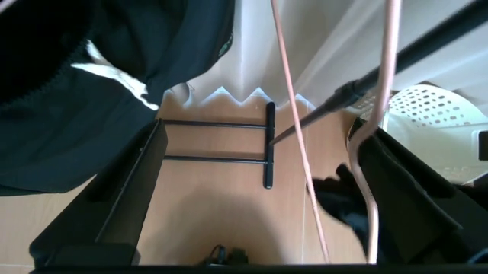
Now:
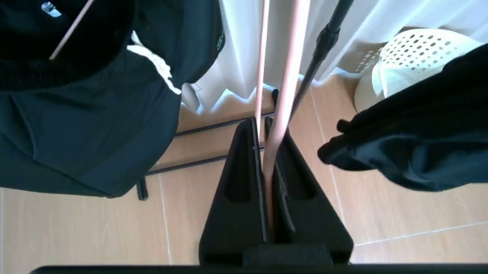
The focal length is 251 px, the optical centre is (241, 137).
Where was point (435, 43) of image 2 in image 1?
[444, 104]
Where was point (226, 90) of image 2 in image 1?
[221, 87]
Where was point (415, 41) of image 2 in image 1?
[426, 96]
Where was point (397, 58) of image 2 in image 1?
[402, 107]
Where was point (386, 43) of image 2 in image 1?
[398, 91]
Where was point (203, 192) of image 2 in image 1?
[168, 189]
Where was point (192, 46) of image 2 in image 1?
[188, 50]
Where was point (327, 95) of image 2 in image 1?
[322, 121]
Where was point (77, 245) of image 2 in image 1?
[13, 211]
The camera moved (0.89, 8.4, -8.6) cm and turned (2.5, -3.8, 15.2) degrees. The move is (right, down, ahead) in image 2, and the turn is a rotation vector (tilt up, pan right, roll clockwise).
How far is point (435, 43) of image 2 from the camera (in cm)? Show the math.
Same point in image 1: (444, 104)
Lens distortion: small
Corrected for the turn = (444, 104) rotated by (-2.5, 3.8, -15.2) degrees = (455, 57)
Parallax in x = 455 − 435 = 20 px
Pixels from centre = 455 − 241 = 214 px
Depth = (focal length × move right − pixels from centre × move ahead) / parallax = (251 × 0.89 − 214 × (-8.6)) / 20 = (223.39 − (-1840.4)) / 20 = 2063.79 / 20 = 103.2 cm
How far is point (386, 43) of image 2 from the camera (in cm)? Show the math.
Same point in image 1: (398, 91)
Lens distortion: small
Corrected for the turn = (398, 91) rotated by (-2.5, 3.8, -15.2) degrees = (403, 57)
Parallax in x = 403 − 386 = 17 px
Pixels from centre = 403 − 241 = 162 px
Depth = (focal length × move right − pixels from centre × move ahead) / parallax = (251 × 0.89 − 162 × (-8.6)) / 17 = (223.39 − (-1393.2)) / 17 = 1616.59 / 17 = 95.1 cm
